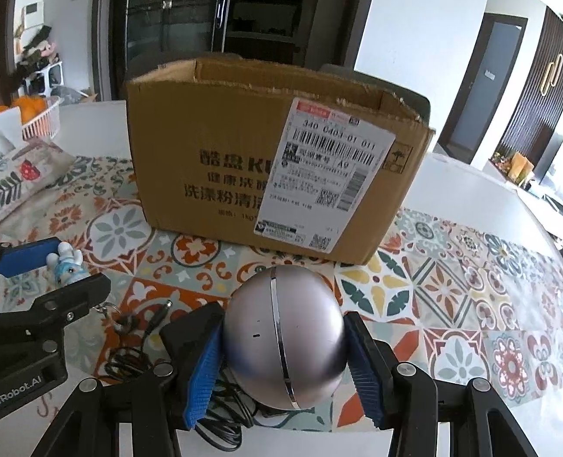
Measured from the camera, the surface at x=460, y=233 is 348 millimetres away.
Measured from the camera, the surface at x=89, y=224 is 249 millimetres away.
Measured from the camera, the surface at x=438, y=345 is 207 millimetres away.
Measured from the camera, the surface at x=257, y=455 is 129 millimetres away.
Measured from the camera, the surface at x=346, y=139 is 173 millimetres away.
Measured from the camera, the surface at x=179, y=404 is 61 millimetres away.
